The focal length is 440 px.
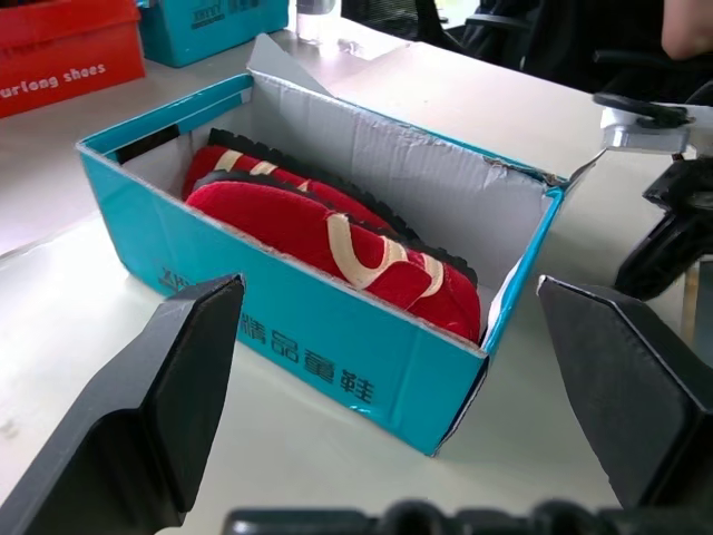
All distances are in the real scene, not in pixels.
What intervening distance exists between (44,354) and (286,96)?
0.218 metres

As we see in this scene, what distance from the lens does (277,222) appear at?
0.239 metres

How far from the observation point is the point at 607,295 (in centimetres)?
8.2

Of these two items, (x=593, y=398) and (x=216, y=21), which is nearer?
(x=593, y=398)

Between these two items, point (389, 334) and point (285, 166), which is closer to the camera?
point (389, 334)

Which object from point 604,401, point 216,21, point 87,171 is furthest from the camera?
point 216,21

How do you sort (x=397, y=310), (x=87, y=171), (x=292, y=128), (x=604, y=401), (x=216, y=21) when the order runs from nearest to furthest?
1. (x=604, y=401)
2. (x=397, y=310)
3. (x=87, y=171)
4. (x=292, y=128)
5. (x=216, y=21)

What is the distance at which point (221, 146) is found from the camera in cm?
29.1

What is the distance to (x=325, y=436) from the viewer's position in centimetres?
21.3

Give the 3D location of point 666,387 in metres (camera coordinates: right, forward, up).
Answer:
(0.046, 0.063, -0.017)

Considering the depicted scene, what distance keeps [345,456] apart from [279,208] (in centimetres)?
13.1

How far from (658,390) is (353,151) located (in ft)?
0.849

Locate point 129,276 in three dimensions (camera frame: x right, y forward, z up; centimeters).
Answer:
(-14.2, 27.6, -0.5)

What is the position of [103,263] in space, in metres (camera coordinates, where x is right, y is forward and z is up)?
(-0.161, 0.279, 0.004)

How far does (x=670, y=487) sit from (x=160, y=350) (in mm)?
78

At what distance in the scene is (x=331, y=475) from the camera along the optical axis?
0.199 meters

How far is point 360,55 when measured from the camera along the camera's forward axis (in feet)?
2.031

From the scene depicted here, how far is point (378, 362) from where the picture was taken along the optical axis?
190mm

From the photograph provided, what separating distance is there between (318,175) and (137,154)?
0.110 m

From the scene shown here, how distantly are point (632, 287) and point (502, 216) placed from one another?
0.329 feet

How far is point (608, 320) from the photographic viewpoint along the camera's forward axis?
78 mm

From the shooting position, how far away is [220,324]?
0.282ft
